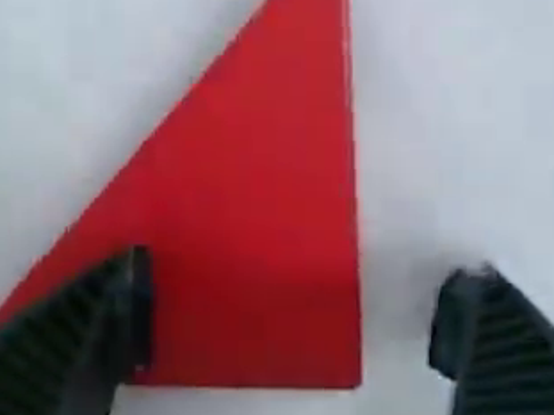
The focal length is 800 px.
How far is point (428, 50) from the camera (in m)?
0.12
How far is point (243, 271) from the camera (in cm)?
12.7
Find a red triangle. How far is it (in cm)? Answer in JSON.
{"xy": [239, 189], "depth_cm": 12.7}
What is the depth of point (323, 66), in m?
0.12
